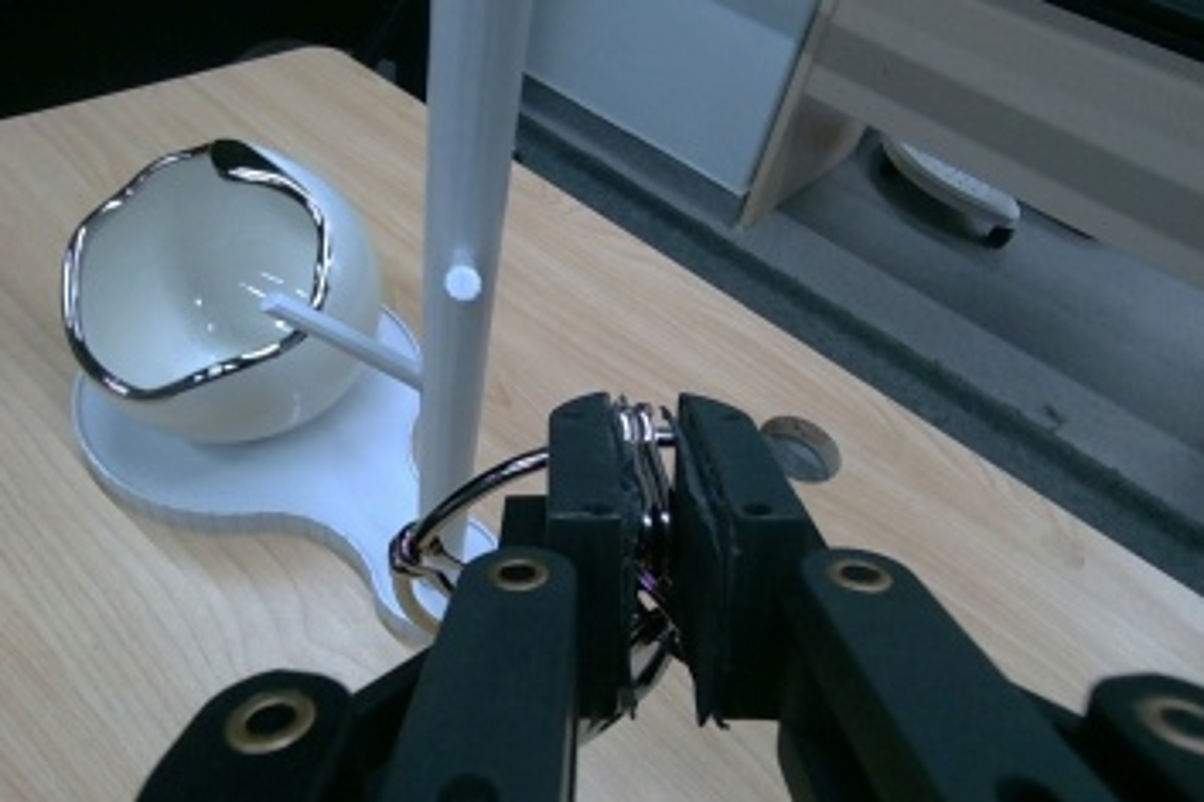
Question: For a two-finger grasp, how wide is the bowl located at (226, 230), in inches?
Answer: 5.0

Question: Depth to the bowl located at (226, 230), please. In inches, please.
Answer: 14.2

